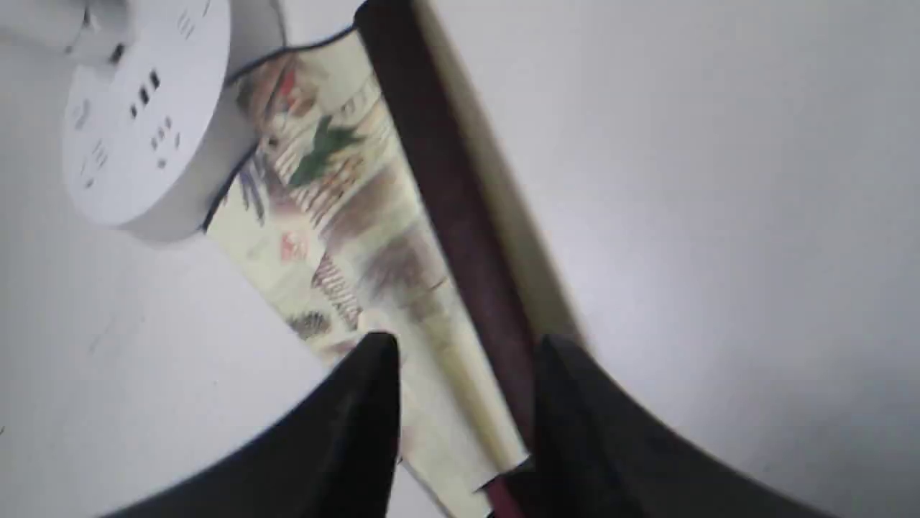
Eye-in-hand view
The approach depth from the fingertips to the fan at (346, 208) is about 137 millimetres.
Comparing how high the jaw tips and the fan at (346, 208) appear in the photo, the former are lower.
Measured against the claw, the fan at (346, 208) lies left.
